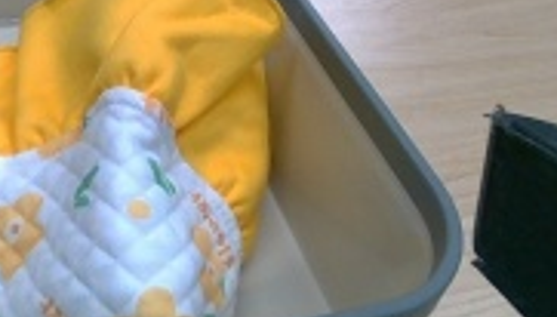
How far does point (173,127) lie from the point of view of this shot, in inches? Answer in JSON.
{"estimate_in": 9.1}

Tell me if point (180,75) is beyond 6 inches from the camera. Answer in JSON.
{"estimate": true}

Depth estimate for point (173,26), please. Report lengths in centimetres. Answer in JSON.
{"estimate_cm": 23.1}

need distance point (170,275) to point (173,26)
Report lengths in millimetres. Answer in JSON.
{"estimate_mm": 89}

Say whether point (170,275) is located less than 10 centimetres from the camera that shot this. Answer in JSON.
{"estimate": false}

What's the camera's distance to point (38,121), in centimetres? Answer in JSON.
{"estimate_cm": 24.9}

